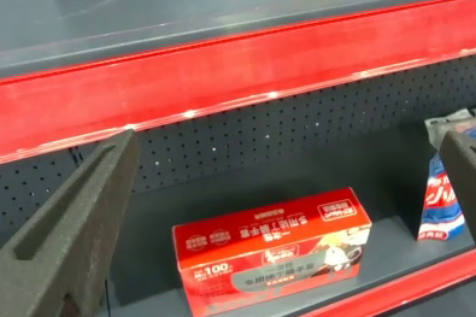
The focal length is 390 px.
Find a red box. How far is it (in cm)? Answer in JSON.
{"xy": [272, 252], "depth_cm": 46.4}
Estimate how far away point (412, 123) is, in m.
0.805
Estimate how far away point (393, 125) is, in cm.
79.4
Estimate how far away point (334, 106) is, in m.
0.720
